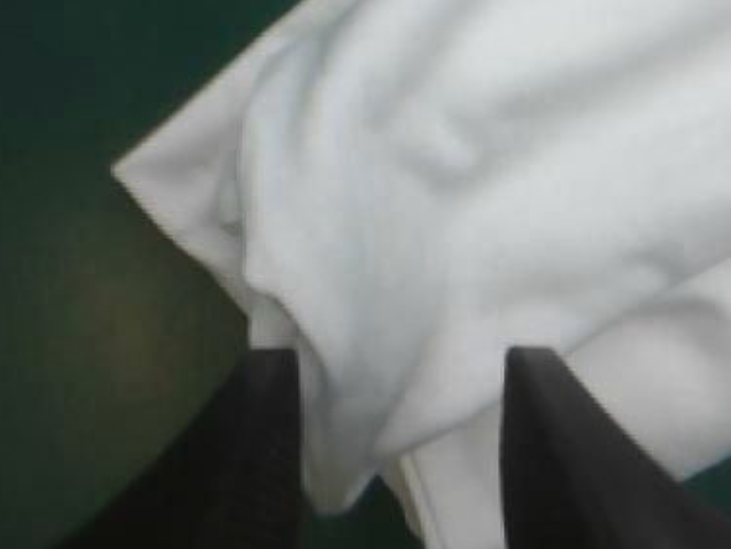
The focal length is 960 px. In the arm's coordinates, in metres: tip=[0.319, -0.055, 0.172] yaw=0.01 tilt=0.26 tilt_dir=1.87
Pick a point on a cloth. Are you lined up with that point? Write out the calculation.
Cloth: pixel (567, 90)
Going straight down, the gripper lands at: (428, 299)
Gap right in the image: about 0.026 m
Gap up in the image: about 0.038 m
Image right, in the arm's axes = (cos(yaw), sin(yaw)) = (cos(0.01), sin(0.01)) = (1.000, 0.010)
Image up, in the arm's axes = (-sin(yaw), cos(yaw)) = (-0.010, 1.000)
Move = gap right * image right + gap up * image up = 0.026 * (1.000, 0.010) + 0.038 * (-0.010, 1.000) = (0.026, 0.038) m
Goal = tip + move = (0.319, -0.055) + (0.026, 0.038) = (0.345, -0.017) m
Length of the move = sqrt(0.026^2 + 0.038^2) = 0.046 m
Lined up (within 0.02 m)? 0.046 >= 0.02, so no
